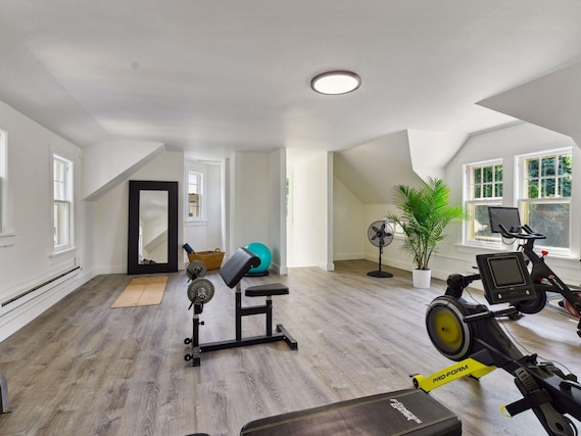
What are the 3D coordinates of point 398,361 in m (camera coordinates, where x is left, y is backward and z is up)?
(-0.90, -2.59, -1.20)

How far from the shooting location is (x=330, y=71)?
2.76 meters

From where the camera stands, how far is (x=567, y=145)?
3.74 m

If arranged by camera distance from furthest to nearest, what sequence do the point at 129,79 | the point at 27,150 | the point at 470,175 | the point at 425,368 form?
the point at 470,175, the point at 27,150, the point at 129,79, the point at 425,368

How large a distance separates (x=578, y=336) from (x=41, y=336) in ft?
17.3

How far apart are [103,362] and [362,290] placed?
11.8ft

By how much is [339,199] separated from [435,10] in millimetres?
6193

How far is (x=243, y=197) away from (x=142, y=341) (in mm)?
4062

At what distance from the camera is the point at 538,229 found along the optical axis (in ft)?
13.8

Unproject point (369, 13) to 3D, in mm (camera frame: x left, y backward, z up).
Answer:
(-490, -1939, 1268)

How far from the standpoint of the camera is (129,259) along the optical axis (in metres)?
6.04

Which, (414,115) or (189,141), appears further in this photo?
(189,141)

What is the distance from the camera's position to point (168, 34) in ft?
7.16

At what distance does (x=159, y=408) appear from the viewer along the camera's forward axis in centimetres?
199

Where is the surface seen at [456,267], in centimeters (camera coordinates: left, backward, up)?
(-286, -534, -84)

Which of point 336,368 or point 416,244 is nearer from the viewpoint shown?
point 336,368

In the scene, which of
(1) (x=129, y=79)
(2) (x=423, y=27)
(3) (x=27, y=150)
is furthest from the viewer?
(3) (x=27, y=150)

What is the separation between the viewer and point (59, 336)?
312 centimetres

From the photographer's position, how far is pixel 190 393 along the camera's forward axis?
84.6 inches

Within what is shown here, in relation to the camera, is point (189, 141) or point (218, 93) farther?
point (189, 141)

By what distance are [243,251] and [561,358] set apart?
2855mm

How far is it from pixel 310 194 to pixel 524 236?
4536mm

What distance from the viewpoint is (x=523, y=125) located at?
4.26 m
